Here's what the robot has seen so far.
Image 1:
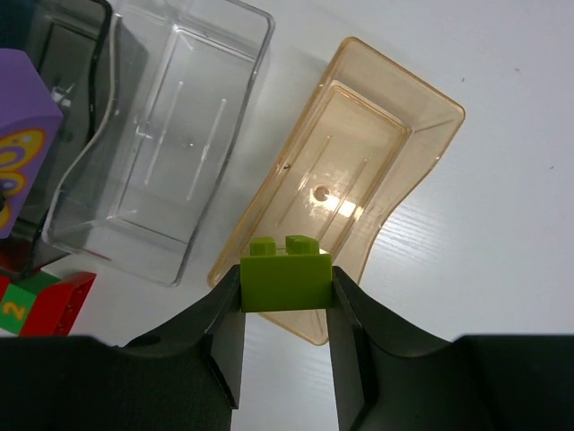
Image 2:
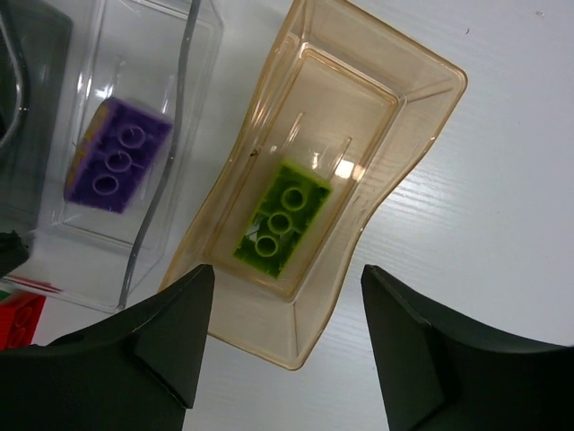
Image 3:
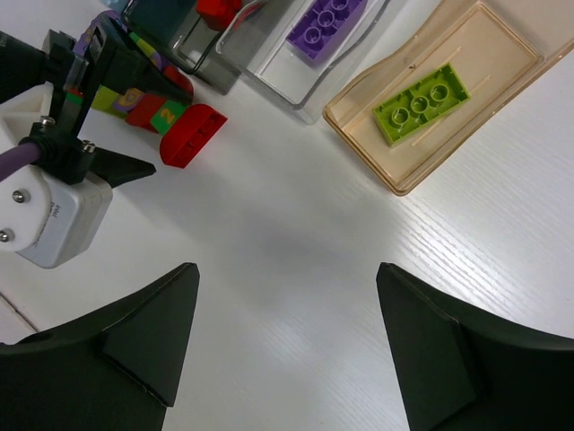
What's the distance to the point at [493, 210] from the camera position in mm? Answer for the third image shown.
275 millimetres.
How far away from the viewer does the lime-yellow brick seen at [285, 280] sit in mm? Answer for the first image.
122 millimetres.
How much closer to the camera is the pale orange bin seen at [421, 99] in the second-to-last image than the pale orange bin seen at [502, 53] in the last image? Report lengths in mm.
97 millimetres.
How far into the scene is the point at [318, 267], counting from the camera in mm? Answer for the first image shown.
122 millimetres.
